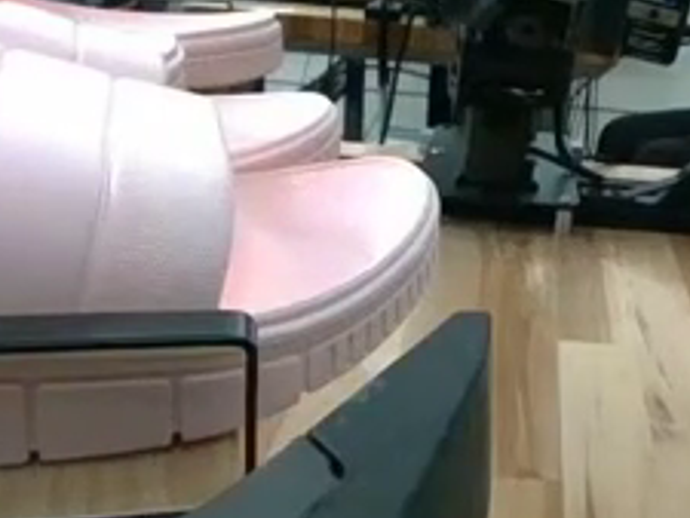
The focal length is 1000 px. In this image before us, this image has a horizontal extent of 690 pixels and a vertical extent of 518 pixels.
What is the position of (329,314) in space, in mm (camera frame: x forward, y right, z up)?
(199, -2, -11)

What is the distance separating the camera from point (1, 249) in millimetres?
174

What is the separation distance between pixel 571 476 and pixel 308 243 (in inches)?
10.69

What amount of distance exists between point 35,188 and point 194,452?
0.055m

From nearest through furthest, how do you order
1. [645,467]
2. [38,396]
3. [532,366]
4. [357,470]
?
[357,470], [38,396], [645,467], [532,366]

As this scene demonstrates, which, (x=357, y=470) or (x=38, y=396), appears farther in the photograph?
(x=38, y=396)

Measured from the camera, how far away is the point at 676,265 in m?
0.695

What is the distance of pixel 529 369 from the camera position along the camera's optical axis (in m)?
0.547

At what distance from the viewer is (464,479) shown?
0.088 m

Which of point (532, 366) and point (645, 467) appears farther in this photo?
point (532, 366)

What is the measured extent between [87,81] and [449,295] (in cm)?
43.5

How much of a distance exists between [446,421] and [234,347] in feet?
0.328

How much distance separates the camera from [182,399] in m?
0.181

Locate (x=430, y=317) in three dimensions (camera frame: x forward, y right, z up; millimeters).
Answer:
(607, 54, -35)

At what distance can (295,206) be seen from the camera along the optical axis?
24.9 cm

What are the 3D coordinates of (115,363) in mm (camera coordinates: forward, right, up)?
(175, -36, -17)

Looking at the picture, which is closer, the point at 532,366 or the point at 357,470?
the point at 357,470

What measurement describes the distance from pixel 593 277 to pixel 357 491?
0.628 m

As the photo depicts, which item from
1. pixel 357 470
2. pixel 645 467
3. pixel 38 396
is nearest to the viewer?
pixel 357 470

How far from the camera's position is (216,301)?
18.2 cm

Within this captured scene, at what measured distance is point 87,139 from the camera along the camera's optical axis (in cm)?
19.3

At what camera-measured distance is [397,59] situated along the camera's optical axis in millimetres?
1841

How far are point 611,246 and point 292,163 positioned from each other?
492 millimetres
